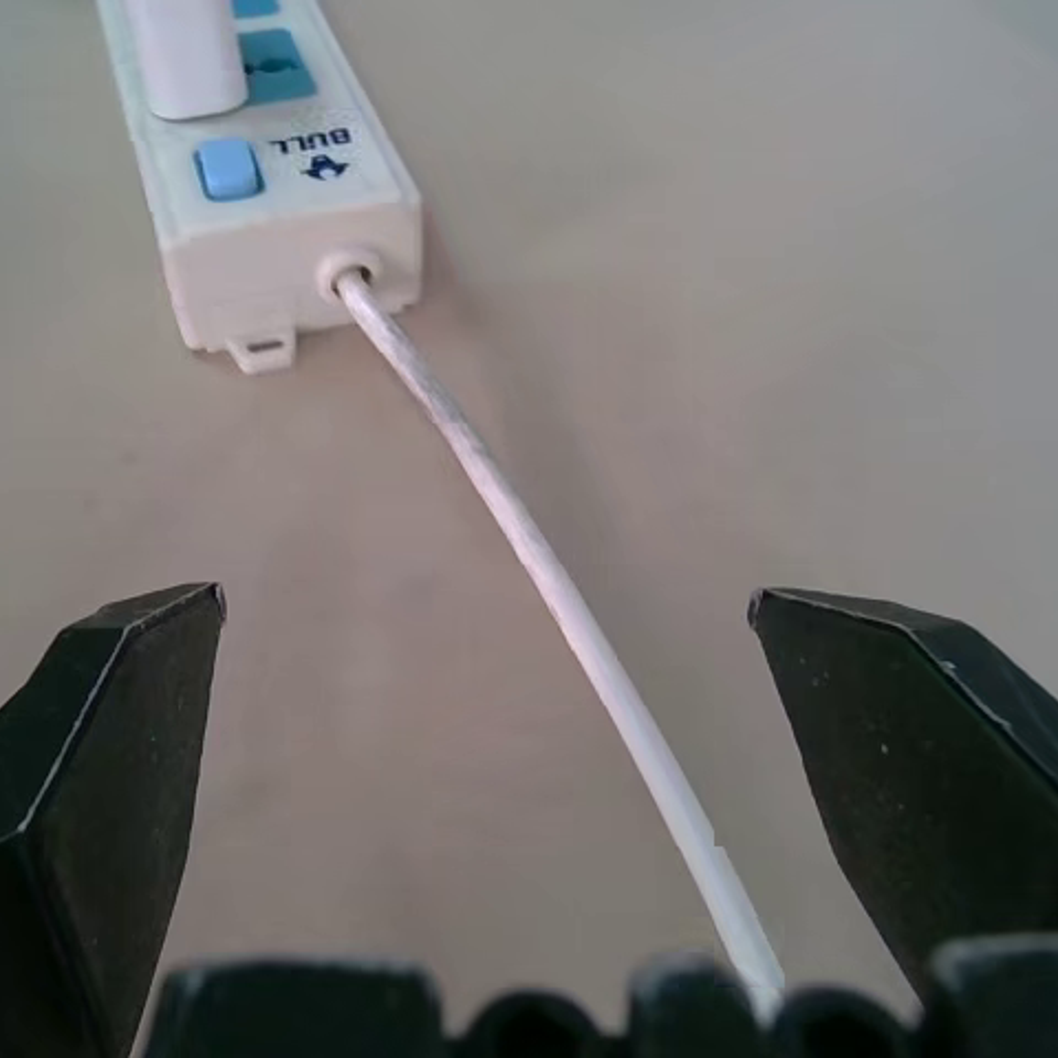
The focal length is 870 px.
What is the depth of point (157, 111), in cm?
19.5
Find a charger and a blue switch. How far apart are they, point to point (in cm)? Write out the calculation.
Charger: at (192, 54), depth ≈ 18.6 cm
Blue switch: at (228, 168), depth ≈ 18.2 cm
Difference in the image plane ≈ 2.8 cm
Depth difference = 18.6 - 18.2 = 0.4 cm
Distance = sqrt(difference in the image plane^2 + depth difference^2) = sqrt(2.8^2 + 0.4^2) = 2.8 cm
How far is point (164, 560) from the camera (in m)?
0.176
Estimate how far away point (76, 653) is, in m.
0.072
